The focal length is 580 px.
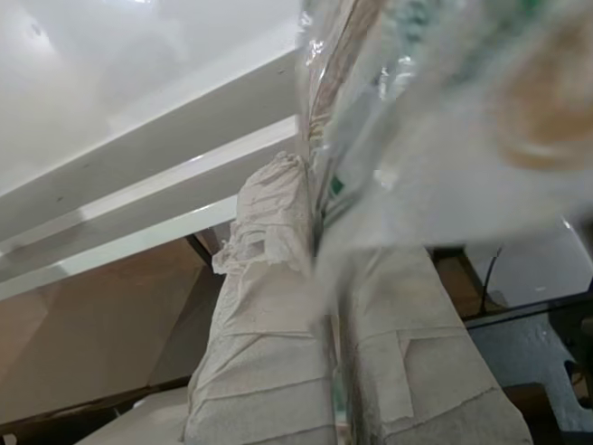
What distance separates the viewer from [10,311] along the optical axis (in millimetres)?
1578

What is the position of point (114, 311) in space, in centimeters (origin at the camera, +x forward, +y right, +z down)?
(134.6, -42.9, 20.8)

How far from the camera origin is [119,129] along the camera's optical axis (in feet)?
2.151

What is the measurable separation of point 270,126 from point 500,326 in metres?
0.217

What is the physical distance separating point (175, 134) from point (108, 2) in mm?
144

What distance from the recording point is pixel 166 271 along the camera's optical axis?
132.2 centimetres

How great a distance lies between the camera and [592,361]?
35.5cm

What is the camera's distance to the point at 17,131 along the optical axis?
0.690 m

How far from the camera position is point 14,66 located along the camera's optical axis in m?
0.628

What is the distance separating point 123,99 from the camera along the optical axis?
62.5 centimetres

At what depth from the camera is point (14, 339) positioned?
1.651 meters

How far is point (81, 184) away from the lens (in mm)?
627

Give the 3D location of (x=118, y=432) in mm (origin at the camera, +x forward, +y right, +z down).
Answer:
(465, -144, 169)

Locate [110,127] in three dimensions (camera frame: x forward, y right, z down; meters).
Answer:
(0.656, -0.215, -0.108)
